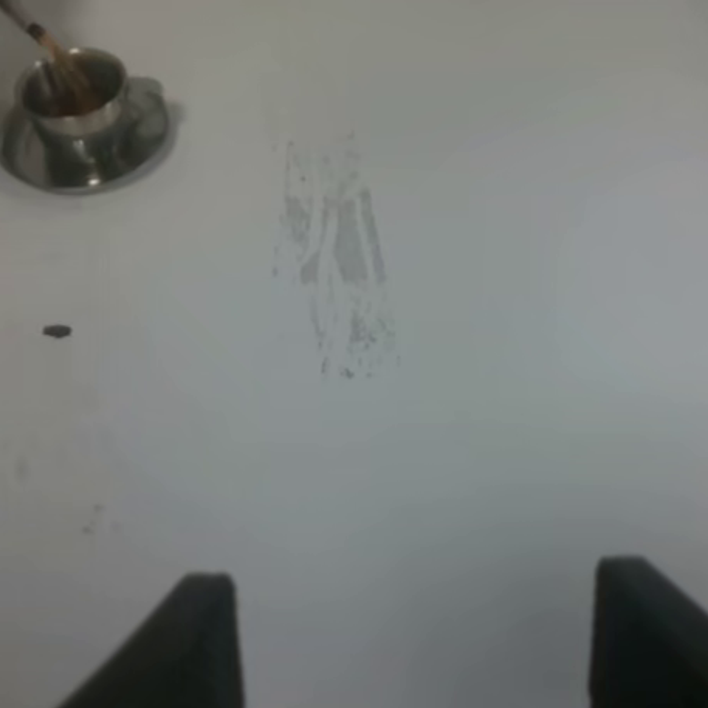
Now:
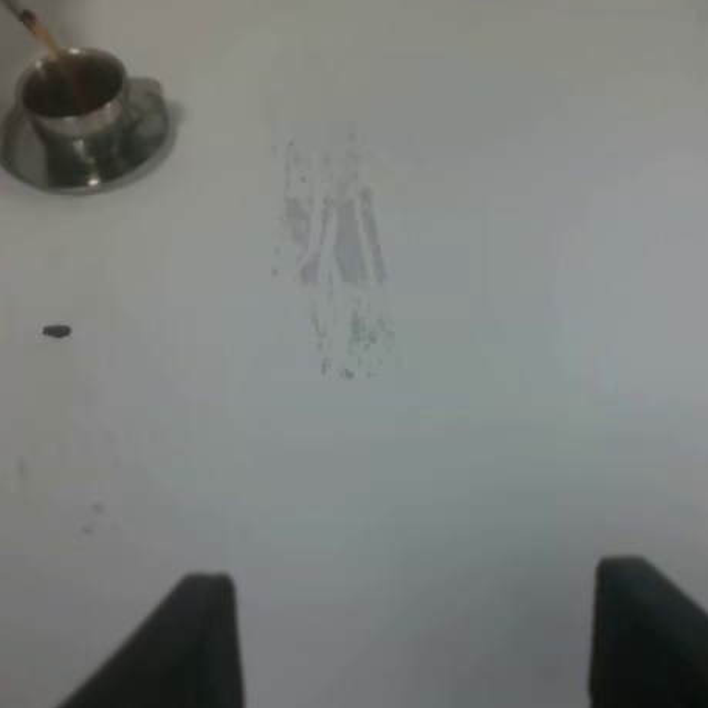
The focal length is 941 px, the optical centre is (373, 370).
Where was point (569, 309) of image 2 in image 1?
[569, 308]
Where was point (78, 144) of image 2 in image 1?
[78, 144]
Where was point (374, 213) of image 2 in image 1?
[373, 212]
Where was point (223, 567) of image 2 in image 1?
[223, 567]
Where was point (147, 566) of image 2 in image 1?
[146, 566]
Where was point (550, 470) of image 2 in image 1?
[550, 470]
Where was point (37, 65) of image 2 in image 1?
[37, 65]
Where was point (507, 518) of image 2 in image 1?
[506, 518]
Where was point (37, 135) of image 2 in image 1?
[38, 135]
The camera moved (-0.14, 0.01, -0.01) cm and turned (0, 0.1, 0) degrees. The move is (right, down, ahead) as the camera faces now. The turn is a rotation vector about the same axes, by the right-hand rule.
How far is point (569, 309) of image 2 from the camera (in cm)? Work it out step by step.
Same point in image 1: (569, 308)
Lens distortion: small
Without the rotation = (569, 308) rotated by (0, -0.1, 0) degrees = (567, 308)
Parallax in x = 567 - 569 = -2 px, too small to triangulate
Depth ~ 44.7 cm
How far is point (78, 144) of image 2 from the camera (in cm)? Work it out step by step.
Same point in image 1: (78, 144)
Lens distortion: small
Without the rotation = (78, 144) rotated by (0, -0.1, 0) degrees = (76, 144)
Parallax in x = 76 - 78 = -2 px, too small to triangulate
Depth ~ 49.0 cm
